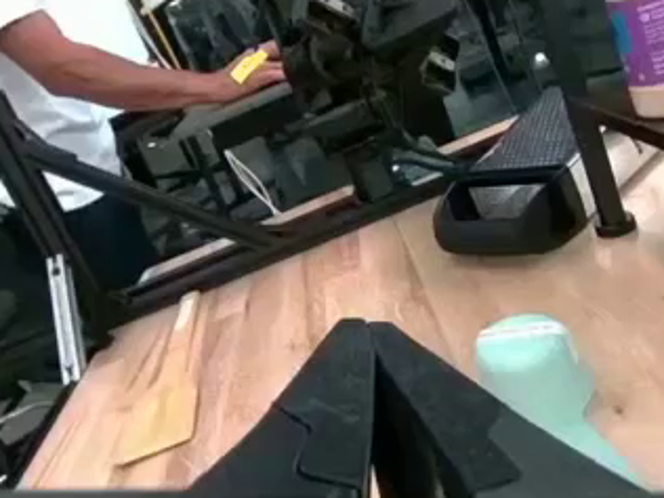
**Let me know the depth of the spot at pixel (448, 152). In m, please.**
0.862 m

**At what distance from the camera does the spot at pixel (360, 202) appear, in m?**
0.795 m

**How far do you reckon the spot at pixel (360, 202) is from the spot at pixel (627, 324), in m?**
0.415 m

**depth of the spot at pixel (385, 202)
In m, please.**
0.770 m

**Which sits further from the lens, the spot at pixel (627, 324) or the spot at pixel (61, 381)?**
The spot at pixel (61, 381)

